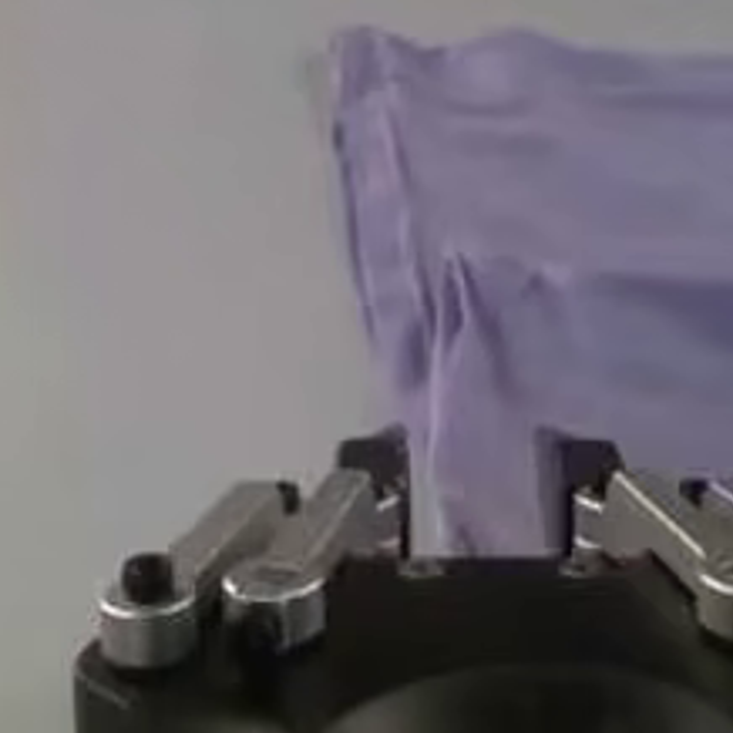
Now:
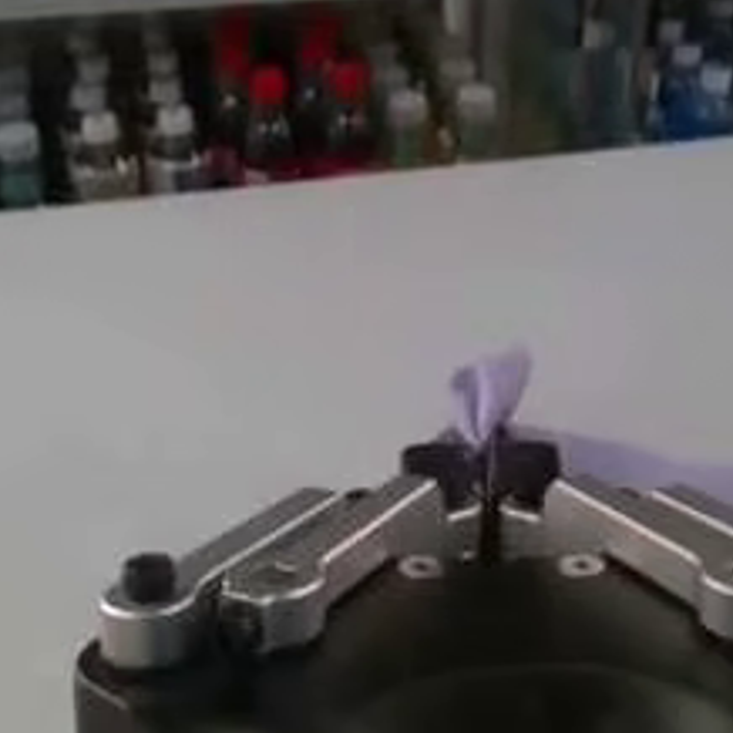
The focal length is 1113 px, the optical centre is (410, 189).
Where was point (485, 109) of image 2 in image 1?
out of view
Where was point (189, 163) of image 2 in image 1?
out of view
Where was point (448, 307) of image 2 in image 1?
out of view
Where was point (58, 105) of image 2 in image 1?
out of view
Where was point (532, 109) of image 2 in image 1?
out of view
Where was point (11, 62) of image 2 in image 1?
out of view
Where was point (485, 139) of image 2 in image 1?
out of view
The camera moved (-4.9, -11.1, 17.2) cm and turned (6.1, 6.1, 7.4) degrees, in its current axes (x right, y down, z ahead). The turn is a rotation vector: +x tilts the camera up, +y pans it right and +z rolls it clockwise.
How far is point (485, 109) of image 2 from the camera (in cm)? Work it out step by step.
Same point in image 1: out of view, so can't triangulate
Depth ≈ 108.0 cm
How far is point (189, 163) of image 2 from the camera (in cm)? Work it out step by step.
Same point in image 1: out of view, so can't triangulate
Depth ≈ 100.7 cm
